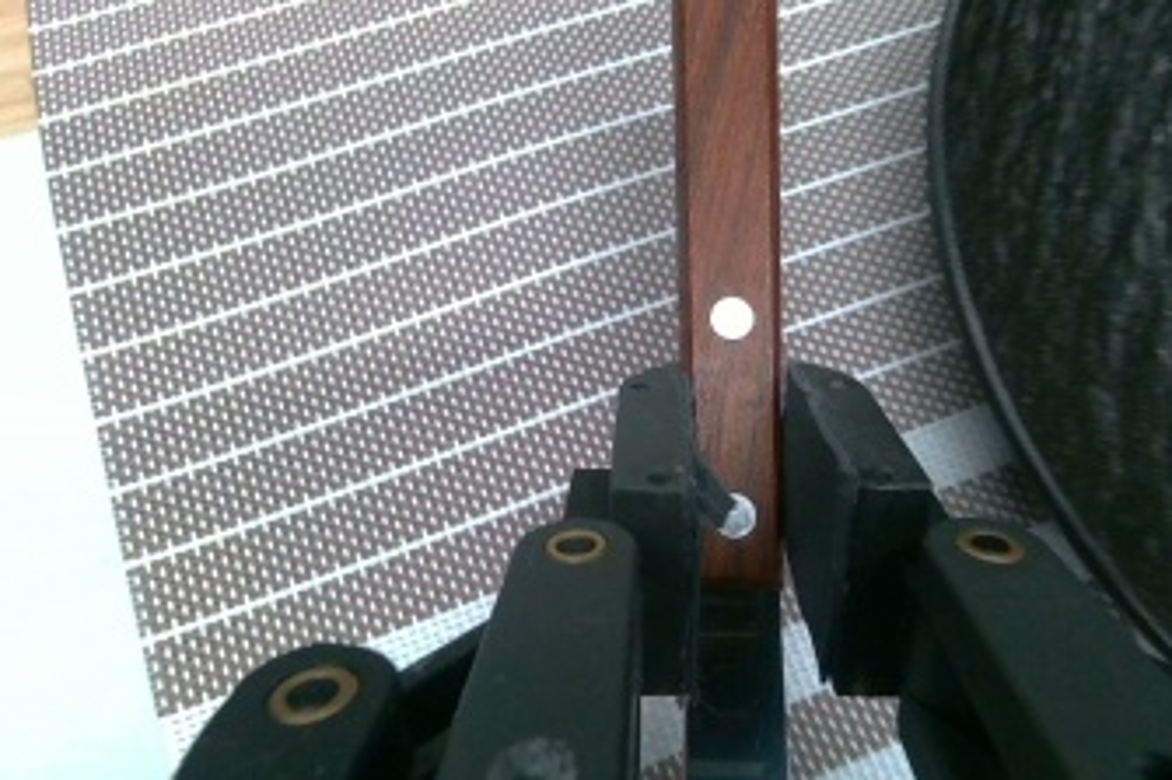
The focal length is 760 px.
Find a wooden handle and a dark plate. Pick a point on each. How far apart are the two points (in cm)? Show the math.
Wooden handle: pixel (732, 267), depth ≈ 9.9 cm
Dark plate: pixel (1166, 134), depth ≈ 13.4 cm
Offset in the image plane ≈ 8.7 cm
Depth offset = 13.4 - 9.9 = 3.5 cm
Straight-line distance = √(offset in the image plane² + depth offset²) = √(8.7² + 3.5²) = 9.4 cm
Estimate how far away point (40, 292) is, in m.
0.133
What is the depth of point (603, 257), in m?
0.139
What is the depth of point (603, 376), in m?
0.133
